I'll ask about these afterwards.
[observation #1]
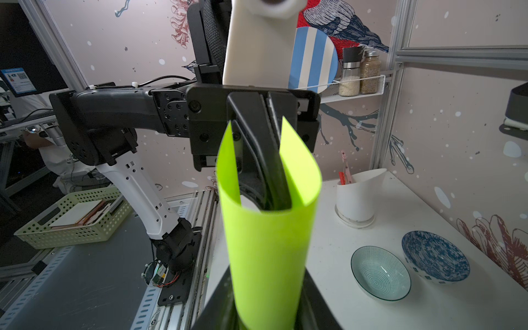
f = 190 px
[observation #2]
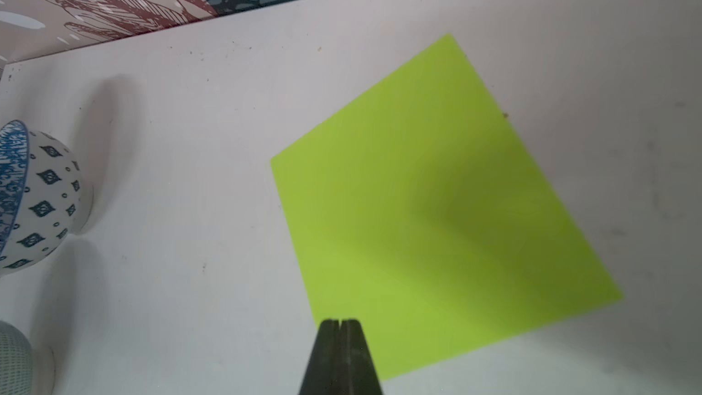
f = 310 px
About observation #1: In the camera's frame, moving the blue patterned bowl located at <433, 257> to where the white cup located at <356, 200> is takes 15.9 cm to the left, 12.0 cm up and 6.2 cm forward.
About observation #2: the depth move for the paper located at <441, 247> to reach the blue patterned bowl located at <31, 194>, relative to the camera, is farther
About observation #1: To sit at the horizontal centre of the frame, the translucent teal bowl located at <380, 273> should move left.
